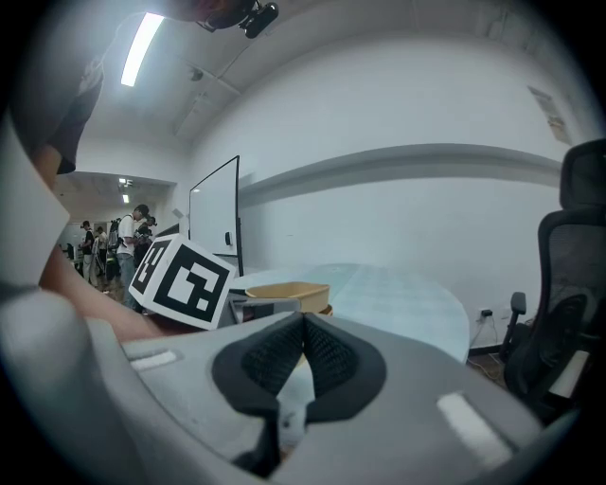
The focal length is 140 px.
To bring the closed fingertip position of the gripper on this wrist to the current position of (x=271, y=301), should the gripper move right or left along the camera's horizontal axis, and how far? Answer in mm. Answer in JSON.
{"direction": "left", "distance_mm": 32}

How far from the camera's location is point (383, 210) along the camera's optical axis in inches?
35.33

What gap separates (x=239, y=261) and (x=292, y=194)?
2.440 feet

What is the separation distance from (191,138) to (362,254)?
3912 millimetres

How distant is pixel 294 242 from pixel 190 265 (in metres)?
1.151

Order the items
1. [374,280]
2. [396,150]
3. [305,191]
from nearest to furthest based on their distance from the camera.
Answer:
1. [374,280]
2. [396,150]
3. [305,191]

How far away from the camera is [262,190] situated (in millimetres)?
1409

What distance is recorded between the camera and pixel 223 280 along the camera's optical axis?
122 mm

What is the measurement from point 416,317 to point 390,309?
79 mm

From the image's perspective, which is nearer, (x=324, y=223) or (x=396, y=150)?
(x=396, y=150)

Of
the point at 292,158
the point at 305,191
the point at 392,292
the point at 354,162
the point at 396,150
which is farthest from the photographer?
the point at 305,191

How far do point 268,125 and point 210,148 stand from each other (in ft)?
4.215

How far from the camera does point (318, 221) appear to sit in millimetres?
1133

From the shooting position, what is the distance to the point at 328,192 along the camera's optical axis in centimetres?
108.0

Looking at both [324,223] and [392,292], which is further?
[324,223]

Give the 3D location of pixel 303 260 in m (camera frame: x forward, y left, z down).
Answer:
(1.220, 0.000, 0.153)

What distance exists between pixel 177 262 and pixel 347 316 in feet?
1.291

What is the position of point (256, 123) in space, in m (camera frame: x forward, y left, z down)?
(1.249, 0.514, -1.290)

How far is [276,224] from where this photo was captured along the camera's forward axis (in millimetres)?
1339

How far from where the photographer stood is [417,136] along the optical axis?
0.611 meters

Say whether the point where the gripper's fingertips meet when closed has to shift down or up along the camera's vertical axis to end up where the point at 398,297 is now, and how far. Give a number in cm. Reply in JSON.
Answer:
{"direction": "down", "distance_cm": 13.9}

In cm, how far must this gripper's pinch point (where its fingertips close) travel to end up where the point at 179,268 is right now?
10.0

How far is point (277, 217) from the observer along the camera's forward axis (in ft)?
4.357

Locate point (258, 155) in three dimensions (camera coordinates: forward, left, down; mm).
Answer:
(1226, 429, -835)

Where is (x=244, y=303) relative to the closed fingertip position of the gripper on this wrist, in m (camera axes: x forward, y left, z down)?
(0.033, 0.056, 0.012)

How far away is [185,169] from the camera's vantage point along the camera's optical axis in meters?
2.239
